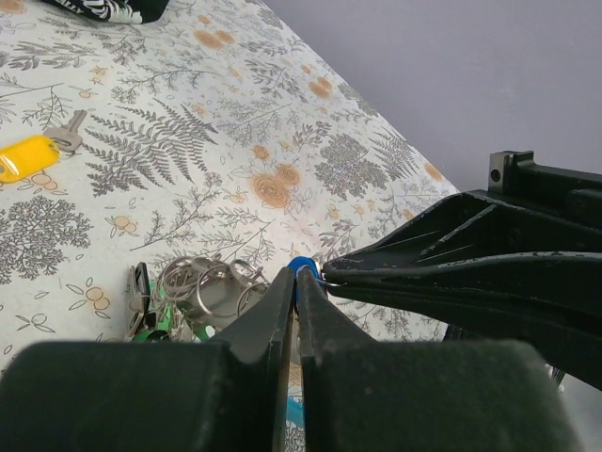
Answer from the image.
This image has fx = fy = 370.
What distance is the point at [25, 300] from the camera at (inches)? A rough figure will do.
Depth: 8 in.

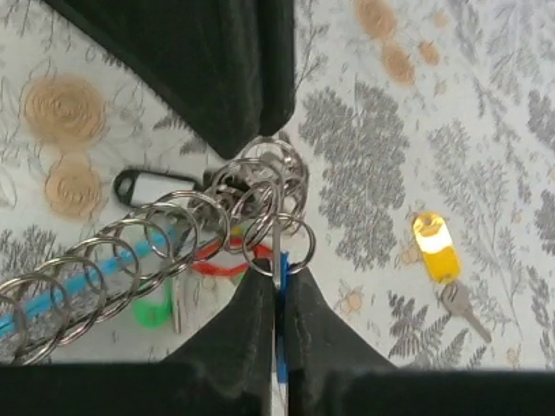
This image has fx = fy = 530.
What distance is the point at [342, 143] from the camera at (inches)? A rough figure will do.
Depth: 14 in.

